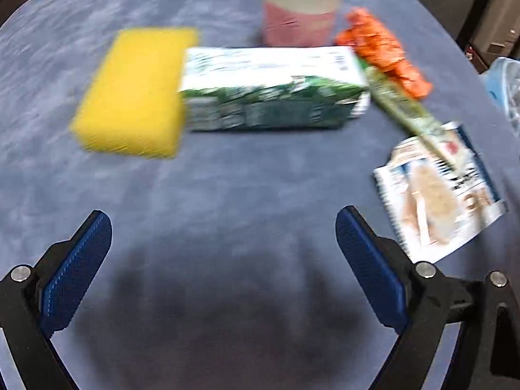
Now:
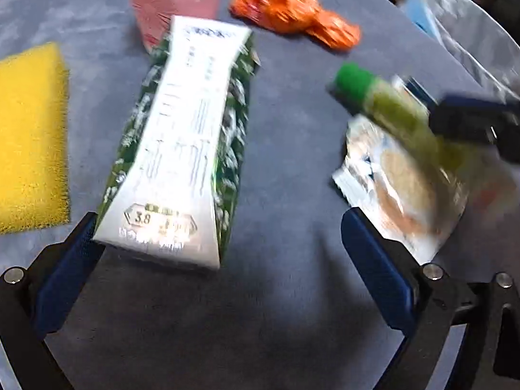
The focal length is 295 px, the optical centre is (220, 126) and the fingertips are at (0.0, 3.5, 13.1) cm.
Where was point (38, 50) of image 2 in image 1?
[178, 31]
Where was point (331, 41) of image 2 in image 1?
[404, 89]
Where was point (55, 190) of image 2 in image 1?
[174, 132]
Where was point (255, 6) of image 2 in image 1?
[352, 44]
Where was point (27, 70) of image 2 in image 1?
[166, 43]
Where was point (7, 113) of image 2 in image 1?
[143, 70]
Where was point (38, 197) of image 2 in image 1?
[157, 135]
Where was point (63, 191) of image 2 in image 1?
[177, 137]
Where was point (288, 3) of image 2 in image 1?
[377, 49]
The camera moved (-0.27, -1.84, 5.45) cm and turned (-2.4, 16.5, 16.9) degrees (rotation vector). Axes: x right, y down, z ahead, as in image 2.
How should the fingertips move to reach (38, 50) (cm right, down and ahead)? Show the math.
In image 1: (178, 31)
Lens distortion: too large to triangulate
Depth by eye: about 16.9 cm
Right of the camera: about -12.5 cm
Down from the camera: about -5.2 cm
Offset = (right, down, depth) - fingertips = (-12.5, -5.2, 16.9) - (0.0, 3.5, 13.1) = (-12.5, -8.7, 3.8) cm
Between the fingers? no
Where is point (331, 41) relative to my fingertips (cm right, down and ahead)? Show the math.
In image 1: (404, 89)
Lens distortion: too large to triangulate
Depth by eye: about 20.5 cm
Right of the camera: about 8.4 cm
Down from the camera: about -6.4 cm
Offset = (right, down, depth) - fingertips = (8.4, -6.4, 20.5) - (0.0, 3.5, 13.1) = (8.4, -9.9, 7.4) cm
Between the fingers? no
